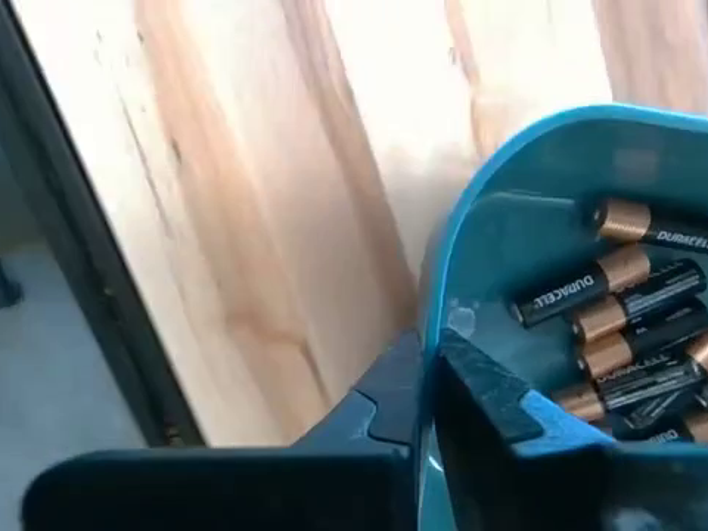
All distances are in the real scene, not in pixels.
Question: Estimate the distance that separates the spot at (652,103) and the spot at (328,251).
Answer: Around 12.8 cm

Question: Are the camera and the spot at (9,78) more than 9 cm apart?
Answer: Yep

Question: Work out how far the spot at (357,226) is from the camera's viewpoint.
Answer: Around 17.3 cm

Question: What depth would a depth sensor at the camera report for the spot at (328,251)?
Answer: Around 17.4 cm

Question: Between the spot at (637,363) and the spot at (351,297), how far is it?
Answer: Around 10.6 cm

Question: Say which is nearer to the lens: the spot at (637,363) or the spot at (205,481).
Answer: The spot at (205,481)

Question: Depth to the spot at (351,297), please.
Answer: Around 17.8 cm

